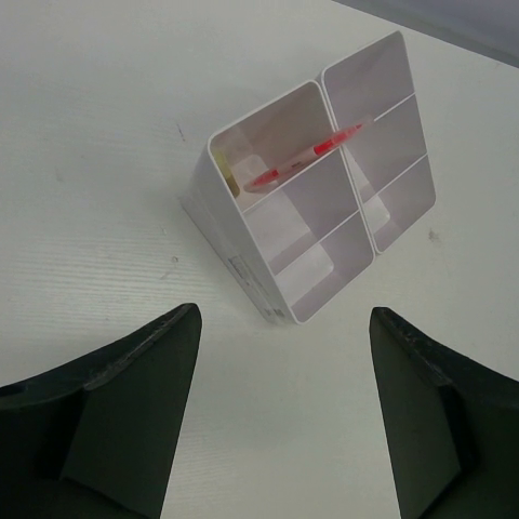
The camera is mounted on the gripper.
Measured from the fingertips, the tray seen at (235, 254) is 195 millimeters away.
